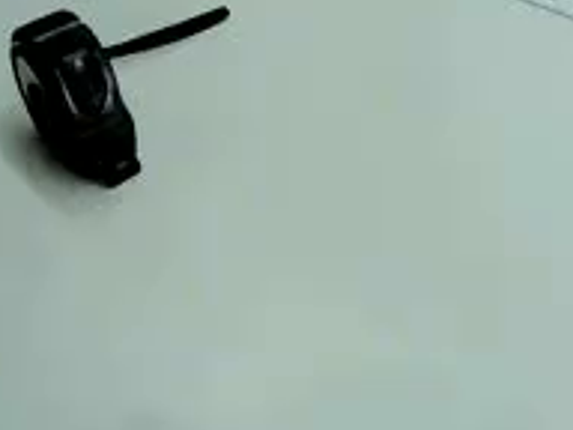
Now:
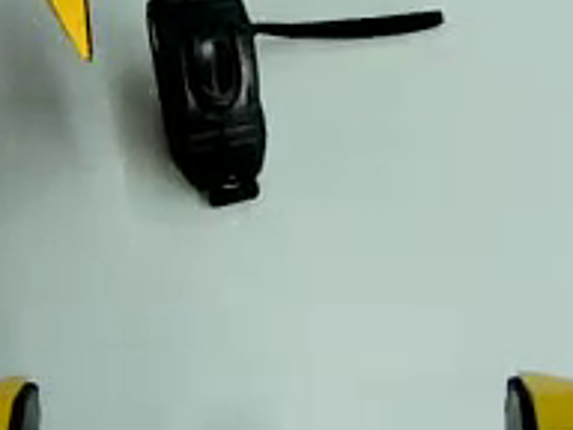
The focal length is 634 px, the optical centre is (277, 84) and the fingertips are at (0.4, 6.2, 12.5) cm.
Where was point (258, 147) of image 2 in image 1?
[129, 134]
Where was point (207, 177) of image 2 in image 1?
[95, 165]
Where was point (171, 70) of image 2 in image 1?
[48, 88]
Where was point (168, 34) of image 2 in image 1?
[39, 63]
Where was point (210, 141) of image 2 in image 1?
[93, 136]
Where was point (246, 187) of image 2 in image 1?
[131, 164]
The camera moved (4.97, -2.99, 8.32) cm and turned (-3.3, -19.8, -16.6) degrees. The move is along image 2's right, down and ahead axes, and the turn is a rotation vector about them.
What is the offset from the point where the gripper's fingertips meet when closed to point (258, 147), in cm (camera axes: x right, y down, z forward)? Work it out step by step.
Same point in image 1: (129, 134)
Lens distortion: small
Corrected for the turn = (129, 134) rotated by (3.3, 19.8, 16.6) degrees = (345, 85)
Parallax in x = 345 - 258 = 87 px
Pixels from centre = 345 - 277 = 68 px
Depth = (focal length * move right - pixels from centre * move ahead) / parallax = (634 * 4.97 - 68 * 8.32) / 87 = (3150.98 - 565.76) / 87 = 2585.22 / 87 = 29.7 cm
Right of the camera = (x - centre x) * depth / focal length = (258 - 277) * 29.7 / 634 = -0.9 cm
Down from the camera = (y - centre y) * depth / focal length = (147 - 84) * 29.7 / 634 = 3.0 cm
From the fingertips = (right, down, depth) - fingertips = (-0.9, 3.0, 29.7) - (0.4, 6.2, 12.5) = (-1.3, -3.2, 17.2) cm
Between the fingers? no
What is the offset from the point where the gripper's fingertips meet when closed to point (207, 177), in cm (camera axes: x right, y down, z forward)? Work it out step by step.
Same point in image 1: (95, 165)
Lens distortion: small
Corrected for the turn = (95, 165) rotated by (3.3, 19.8, 16.6) degrees = (307, 104)
Parallax in x = 307 - 207 = 100 px
Pixels from centre = 307 - 277 = 30 px
Depth = (focal length * move right - pixels from centre * move ahead) / parallax = (634 * 4.97 - 30 * 8.32) / 100 = (3150.98 - 249.6) / 100 = 2901.38 / 100 = 29.0 cm
Right of the camera = (x - centre x) * depth / focal length = (207 - 277) * 29.0 / 634 = -3.2 cm
Down from the camera = (y - centre y) * depth / focal length = (177 - 84) * 29.0 / 634 = 4.3 cm
From the fingertips = (right, down, depth) - fingertips = (-3.2, 4.3, 29.0) - (0.4, 6.2, 12.5) = (-3.6, -1.9, 16.5) cm
Between the fingers? no
